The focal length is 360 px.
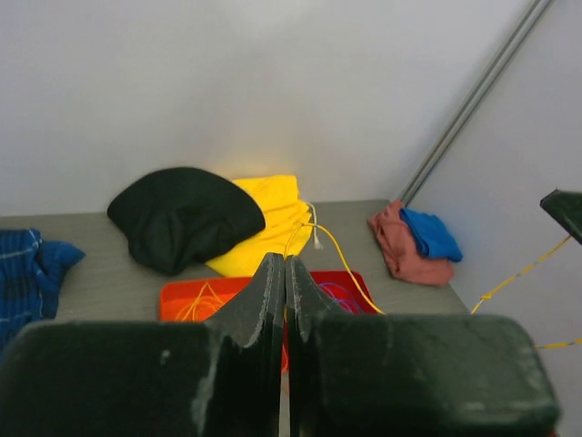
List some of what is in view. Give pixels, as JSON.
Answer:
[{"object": "yellow cable", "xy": [346, 265]}]

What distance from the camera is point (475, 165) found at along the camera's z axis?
0.868m

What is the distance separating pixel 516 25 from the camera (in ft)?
2.452

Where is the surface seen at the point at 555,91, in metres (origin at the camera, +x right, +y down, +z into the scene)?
(0.526, -0.257, 0.706)

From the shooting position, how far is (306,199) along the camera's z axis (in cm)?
93.7

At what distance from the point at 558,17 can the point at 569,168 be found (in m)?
0.298

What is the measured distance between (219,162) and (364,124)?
33.6 centimetres

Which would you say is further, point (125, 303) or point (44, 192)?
point (44, 192)

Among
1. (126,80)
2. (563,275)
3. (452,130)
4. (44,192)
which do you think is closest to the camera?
(126,80)

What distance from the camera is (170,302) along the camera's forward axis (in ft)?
2.059

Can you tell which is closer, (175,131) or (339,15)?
(339,15)

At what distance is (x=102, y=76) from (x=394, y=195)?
2.650ft

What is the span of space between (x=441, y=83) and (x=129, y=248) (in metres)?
0.746

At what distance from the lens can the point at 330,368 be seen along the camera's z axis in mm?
33

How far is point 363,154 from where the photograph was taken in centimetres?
88.4

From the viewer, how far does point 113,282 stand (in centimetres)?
63.1

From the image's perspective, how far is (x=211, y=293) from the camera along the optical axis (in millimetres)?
655

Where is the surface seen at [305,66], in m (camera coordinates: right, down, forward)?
(0.024, -0.283, 0.653)
